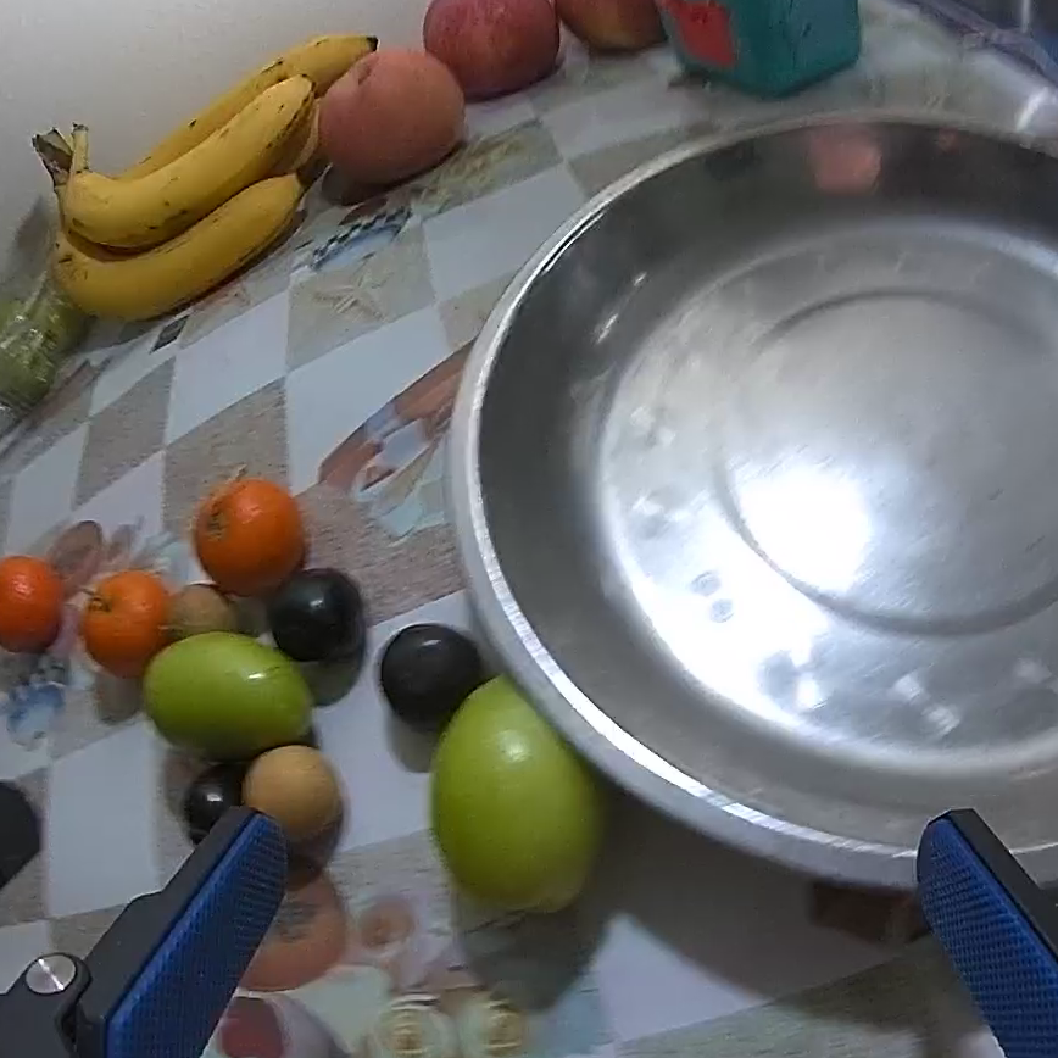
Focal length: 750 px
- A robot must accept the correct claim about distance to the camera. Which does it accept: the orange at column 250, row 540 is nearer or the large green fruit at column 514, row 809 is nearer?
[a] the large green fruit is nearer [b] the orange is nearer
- [a] the large green fruit is nearer
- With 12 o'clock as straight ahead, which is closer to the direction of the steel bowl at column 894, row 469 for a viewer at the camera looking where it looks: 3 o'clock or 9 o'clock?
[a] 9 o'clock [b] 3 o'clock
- [b] 3 o'clock
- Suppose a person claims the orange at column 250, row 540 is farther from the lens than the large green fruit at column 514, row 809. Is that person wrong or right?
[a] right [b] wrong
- [a] right
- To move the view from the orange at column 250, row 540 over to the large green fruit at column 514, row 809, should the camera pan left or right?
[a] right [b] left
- [a] right
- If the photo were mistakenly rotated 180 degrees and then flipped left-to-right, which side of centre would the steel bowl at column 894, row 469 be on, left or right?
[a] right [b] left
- [a] right
